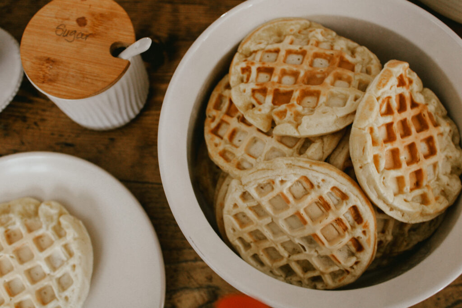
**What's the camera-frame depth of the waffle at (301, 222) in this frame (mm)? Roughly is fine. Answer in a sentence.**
That's 335 millimetres.

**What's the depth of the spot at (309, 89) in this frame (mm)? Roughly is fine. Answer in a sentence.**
That's 342 millimetres.

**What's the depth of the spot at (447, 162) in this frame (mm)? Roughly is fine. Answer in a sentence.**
That's 339 millimetres.

